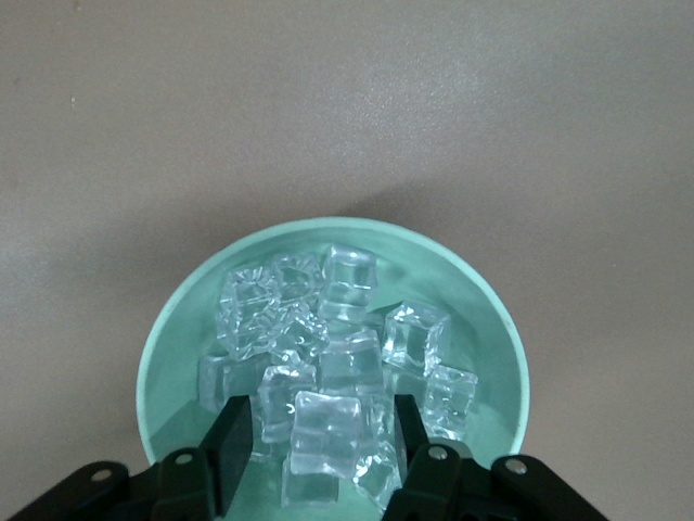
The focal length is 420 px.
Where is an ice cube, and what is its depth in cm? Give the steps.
Position in the image: (418, 328)
Endpoints: (409, 370), (422, 304)
Size in pixels = sqrt((422 - 409)^2 + (370 - 304)^2) = 67 px
Physical size: about 3.0 cm
Depth = focal length * physical size / size in pixels = 420 * 3.0 / 67 = 18.8 cm
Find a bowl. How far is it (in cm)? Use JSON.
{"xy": [420, 270], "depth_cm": 16.9}
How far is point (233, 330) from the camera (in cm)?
17.2
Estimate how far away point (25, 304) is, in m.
0.189
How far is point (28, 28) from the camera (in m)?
0.166
